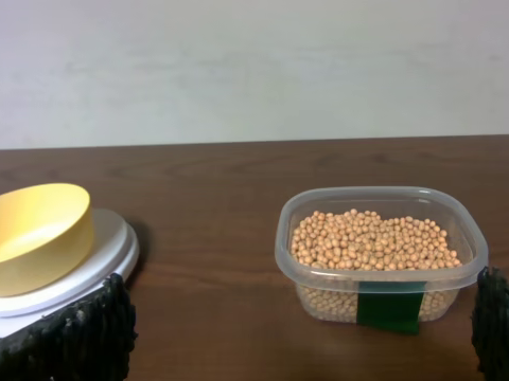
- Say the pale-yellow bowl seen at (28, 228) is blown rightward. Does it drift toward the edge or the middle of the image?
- the middle
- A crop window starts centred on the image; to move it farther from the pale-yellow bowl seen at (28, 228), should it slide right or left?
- right
